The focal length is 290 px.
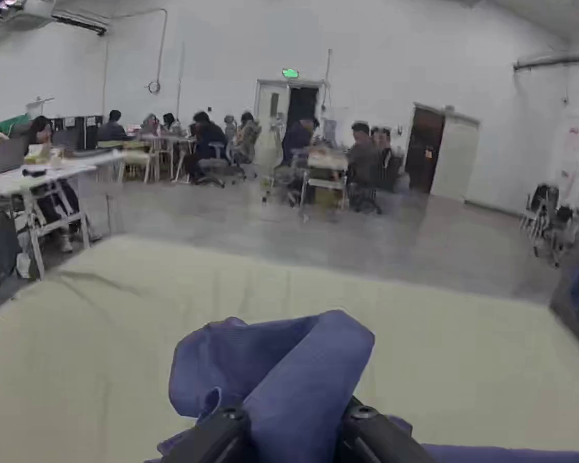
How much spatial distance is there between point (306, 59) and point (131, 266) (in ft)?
21.654

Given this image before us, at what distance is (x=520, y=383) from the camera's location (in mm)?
549

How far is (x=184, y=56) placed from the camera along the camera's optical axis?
6301mm

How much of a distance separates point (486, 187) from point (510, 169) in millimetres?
854

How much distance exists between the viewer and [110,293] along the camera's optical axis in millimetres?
762

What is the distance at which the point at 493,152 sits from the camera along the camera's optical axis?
5.958 metres

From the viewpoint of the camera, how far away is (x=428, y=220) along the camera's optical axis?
425.8cm

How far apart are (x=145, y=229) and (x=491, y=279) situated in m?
3.475

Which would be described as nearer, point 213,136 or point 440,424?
point 440,424

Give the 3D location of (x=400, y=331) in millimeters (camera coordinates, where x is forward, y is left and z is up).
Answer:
(757, -311, -275)

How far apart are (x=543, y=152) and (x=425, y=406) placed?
8.428m

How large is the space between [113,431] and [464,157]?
25.027 ft

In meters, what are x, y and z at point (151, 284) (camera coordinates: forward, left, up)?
(0.844, 0.430, -0.155)

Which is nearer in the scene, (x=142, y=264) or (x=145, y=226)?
(x=142, y=264)

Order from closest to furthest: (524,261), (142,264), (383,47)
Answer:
(142,264), (524,261), (383,47)

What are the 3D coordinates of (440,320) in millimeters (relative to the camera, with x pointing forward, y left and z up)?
(829, -483, -273)

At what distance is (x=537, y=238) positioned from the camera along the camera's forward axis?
4.181 m

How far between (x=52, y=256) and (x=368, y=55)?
6.805 m

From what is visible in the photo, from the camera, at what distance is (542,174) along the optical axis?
5767 mm

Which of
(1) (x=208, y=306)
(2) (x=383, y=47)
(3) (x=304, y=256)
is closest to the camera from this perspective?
(1) (x=208, y=306)

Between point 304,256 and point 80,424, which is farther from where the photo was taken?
point 304,256

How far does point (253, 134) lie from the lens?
522.3 cm

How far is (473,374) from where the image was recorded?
23.34 inches
